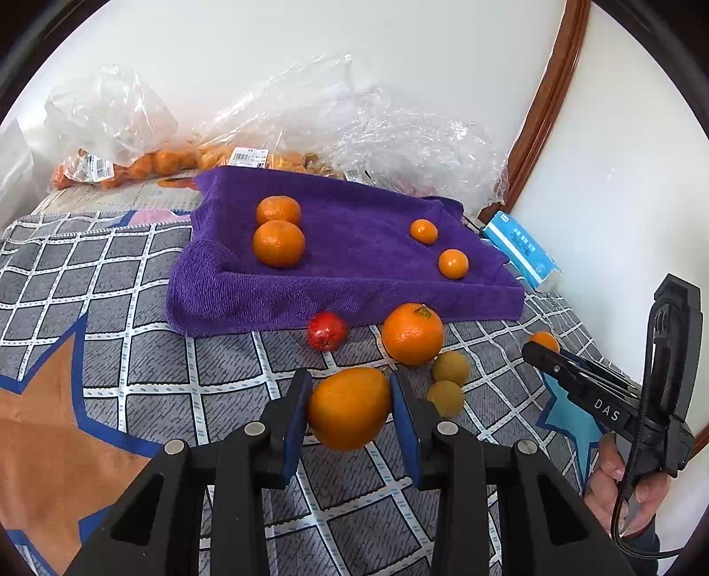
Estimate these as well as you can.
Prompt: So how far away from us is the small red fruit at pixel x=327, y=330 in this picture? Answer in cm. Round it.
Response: It's roughly 16 cm from the lens.

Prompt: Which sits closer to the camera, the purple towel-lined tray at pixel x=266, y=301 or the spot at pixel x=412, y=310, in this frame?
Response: The purple towel-lined tray at pixel x=266, y=301 is in front.

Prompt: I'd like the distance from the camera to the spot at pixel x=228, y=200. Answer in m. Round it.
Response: Around 0.22 m.

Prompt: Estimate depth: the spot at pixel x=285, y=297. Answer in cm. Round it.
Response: Roughly 15 cm from the viewpoint.

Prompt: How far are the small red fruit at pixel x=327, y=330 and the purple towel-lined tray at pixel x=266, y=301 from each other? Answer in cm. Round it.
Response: It's about 4 cm.

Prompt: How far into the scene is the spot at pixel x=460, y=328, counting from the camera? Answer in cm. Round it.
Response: Close to 24 cm.

